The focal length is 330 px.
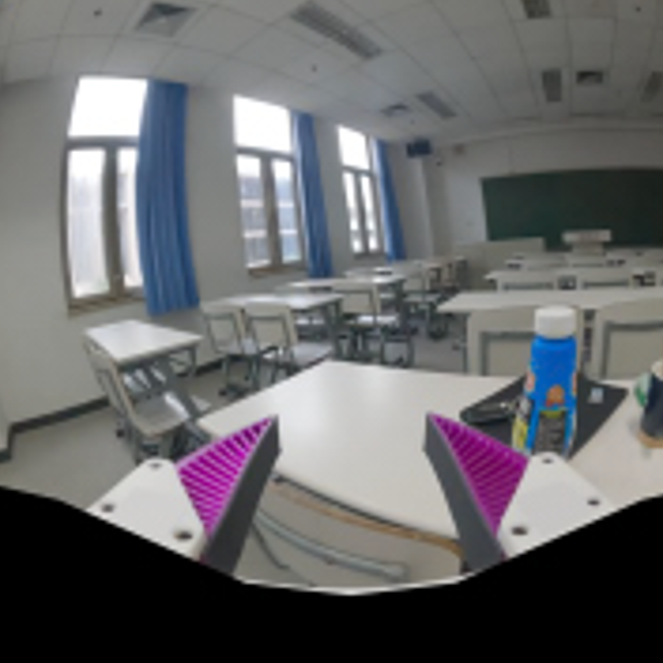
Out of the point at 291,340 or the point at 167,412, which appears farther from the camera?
the point at 291,340

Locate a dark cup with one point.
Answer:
(657, 397)

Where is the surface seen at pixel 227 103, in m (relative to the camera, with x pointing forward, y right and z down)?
(2.801, -1.173, -2.409)

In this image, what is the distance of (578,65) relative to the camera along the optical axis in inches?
72.43

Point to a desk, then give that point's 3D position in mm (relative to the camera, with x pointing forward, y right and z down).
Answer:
[145,352], at (1103, -705, 95)

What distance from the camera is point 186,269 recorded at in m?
2.755

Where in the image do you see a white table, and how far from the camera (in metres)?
(352, 404), 0.609 metres

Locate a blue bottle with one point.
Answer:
(555,359)

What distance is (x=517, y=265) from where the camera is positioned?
8.663 ft

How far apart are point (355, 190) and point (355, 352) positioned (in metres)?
3.124

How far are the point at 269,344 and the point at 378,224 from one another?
4.217 m

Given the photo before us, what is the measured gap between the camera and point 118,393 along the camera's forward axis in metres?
1.089

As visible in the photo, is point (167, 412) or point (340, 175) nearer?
point (167, 412)

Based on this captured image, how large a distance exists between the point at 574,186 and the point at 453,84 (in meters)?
3.010

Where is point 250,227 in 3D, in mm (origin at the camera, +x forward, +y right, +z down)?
(3549, -935, -1159)

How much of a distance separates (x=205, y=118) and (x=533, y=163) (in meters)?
5.228

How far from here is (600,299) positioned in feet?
3.329

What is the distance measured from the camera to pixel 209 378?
299.4cm

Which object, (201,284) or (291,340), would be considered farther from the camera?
(201,284)

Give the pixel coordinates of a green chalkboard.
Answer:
(589, 205)

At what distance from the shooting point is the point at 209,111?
104.72 inches

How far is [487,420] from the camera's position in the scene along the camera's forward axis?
44.6 centimetres
